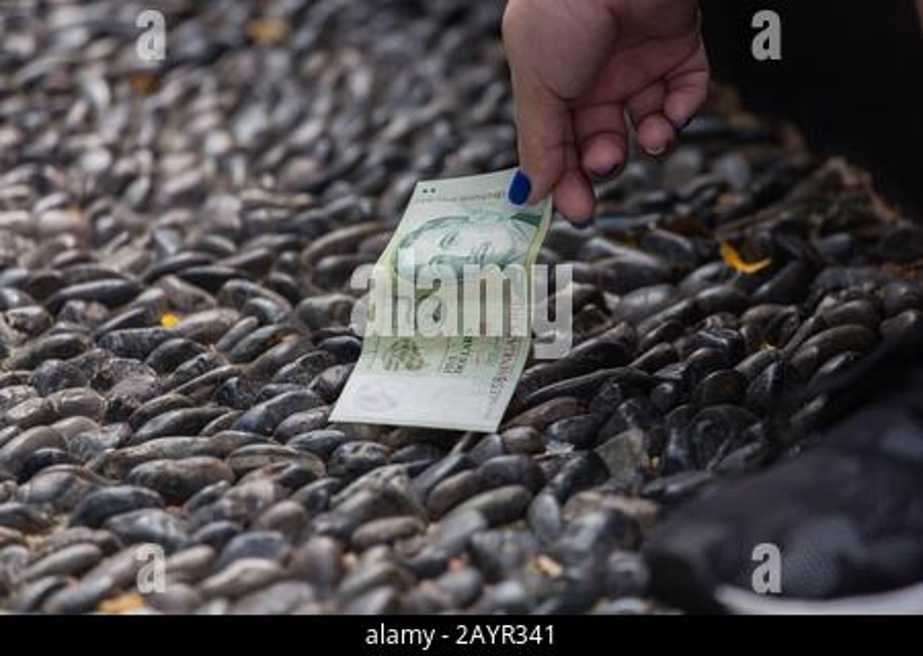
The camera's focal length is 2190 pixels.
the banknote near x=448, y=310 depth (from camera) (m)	0.949
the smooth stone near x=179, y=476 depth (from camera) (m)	0.881
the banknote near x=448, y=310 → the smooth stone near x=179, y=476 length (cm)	14.4
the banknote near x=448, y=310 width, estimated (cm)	7.3
